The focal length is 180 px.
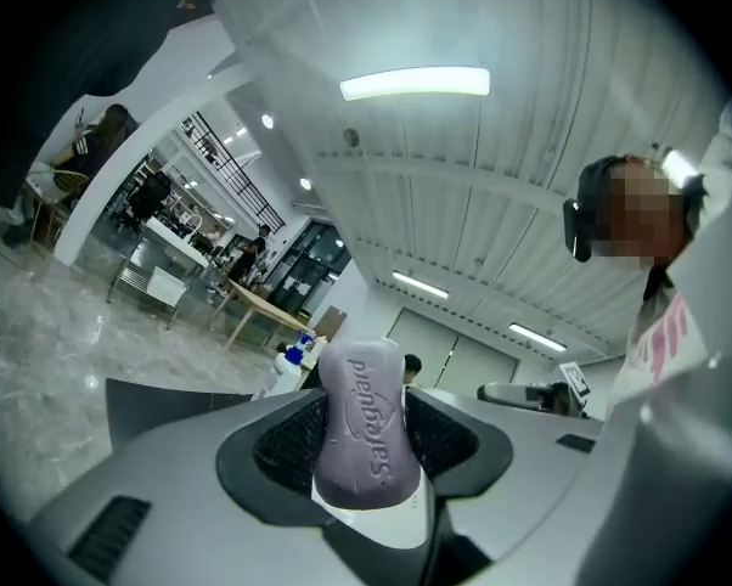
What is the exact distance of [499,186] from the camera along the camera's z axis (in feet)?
4.346

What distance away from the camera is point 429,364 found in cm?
428.6

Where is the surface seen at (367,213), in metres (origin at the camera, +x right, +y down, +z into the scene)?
(0.032, -1.370, 3.001)

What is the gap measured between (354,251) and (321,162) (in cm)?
206.0

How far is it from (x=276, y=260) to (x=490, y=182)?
7156mm

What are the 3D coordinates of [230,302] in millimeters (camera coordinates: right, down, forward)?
(-1887, 120, 2205)

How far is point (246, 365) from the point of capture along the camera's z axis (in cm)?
197.2

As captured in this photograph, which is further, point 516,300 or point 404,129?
point 516,300

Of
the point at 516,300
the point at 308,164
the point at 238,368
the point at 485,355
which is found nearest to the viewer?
the point at 238,368

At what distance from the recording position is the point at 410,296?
16.848 feet

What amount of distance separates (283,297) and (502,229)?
21.152 ft

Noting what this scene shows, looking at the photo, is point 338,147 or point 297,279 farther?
point 297,279

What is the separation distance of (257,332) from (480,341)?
193.70 inches

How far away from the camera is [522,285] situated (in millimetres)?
2301

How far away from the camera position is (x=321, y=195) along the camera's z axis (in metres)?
2.799

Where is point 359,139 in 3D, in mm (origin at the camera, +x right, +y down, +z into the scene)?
(-62, -1482, 1464)

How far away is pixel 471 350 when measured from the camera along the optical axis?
4137 mm

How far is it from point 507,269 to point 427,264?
1390 millimetres

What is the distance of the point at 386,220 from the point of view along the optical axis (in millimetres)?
2915

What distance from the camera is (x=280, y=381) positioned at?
0.256 metres

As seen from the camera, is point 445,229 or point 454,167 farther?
point 445,229

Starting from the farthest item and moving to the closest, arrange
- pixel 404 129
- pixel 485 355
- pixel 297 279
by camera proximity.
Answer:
pixel 297 279, pixel 485 355, pixel 404 129

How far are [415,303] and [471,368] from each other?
2258 mm
